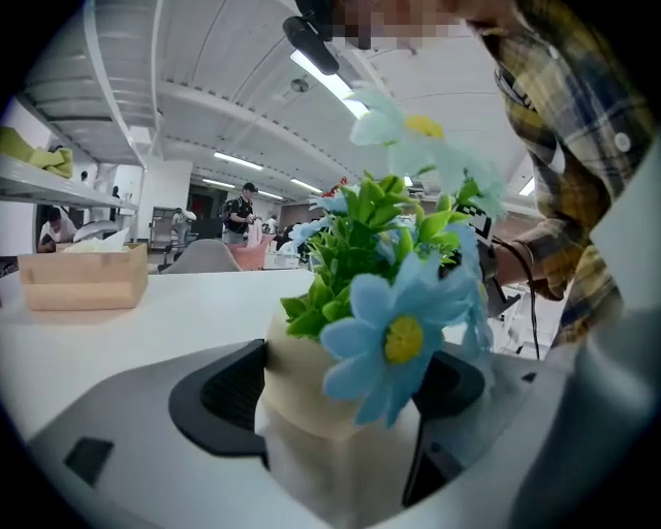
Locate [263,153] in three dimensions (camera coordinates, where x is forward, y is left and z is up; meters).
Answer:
(3.324, 1.779, 2.903)

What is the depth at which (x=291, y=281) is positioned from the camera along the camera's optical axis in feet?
1.46

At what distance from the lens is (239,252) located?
6.793 feet

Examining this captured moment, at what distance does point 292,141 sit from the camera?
2.57 m

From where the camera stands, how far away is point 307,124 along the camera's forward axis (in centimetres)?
222.9

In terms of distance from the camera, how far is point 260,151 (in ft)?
10.57

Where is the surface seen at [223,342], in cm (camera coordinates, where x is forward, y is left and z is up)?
(15.2, 12.9, -9.1)

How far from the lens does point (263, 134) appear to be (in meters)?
2.54

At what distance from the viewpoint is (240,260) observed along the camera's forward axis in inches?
83.06

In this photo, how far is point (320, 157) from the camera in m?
3.20

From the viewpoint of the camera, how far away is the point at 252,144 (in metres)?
2.89
